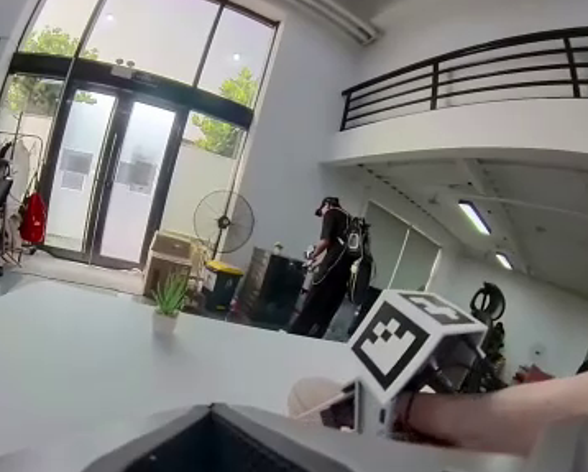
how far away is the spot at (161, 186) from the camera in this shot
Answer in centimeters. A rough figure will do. 305 centimeters
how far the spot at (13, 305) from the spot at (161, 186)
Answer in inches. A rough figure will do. 125 inches
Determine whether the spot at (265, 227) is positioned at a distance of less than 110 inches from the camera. nope
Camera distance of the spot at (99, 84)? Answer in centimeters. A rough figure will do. 244 centimeters
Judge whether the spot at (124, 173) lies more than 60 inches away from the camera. yep
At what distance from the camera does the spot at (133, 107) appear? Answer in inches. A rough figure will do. 110 inches
